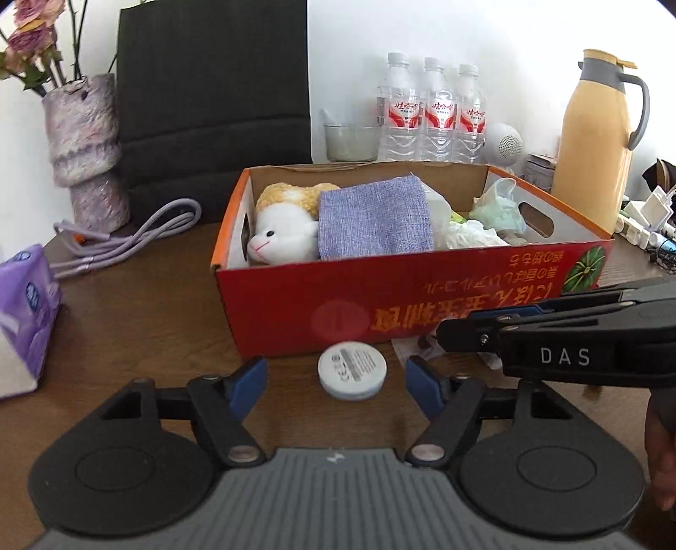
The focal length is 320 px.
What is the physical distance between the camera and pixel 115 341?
0.204 metres

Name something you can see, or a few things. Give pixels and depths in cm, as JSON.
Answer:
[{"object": "red box", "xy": [405, 305], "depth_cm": 19.1}, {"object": "white round tin", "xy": [352, 370], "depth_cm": 18.0}]

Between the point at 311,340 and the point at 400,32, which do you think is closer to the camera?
the point at 311,340

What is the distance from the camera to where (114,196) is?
14.45 inches

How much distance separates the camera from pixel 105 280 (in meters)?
0.277

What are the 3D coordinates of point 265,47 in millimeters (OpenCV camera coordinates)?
(-84, -277, 287)

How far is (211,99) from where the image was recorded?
0.313m

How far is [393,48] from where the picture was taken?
39.8cm

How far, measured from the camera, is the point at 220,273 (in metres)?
0.155

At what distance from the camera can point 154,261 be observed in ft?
1.004

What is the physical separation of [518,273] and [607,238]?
13.2 cm

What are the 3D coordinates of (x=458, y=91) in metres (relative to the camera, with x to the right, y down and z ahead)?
(0.200, -0.315, 0.422)

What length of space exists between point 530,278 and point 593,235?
0.387 feet

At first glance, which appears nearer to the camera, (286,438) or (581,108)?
(286,438)

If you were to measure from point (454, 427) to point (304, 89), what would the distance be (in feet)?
1.225

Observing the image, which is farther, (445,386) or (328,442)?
(328,442)

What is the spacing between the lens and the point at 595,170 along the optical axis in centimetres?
34.7

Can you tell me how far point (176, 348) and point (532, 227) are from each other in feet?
1.270
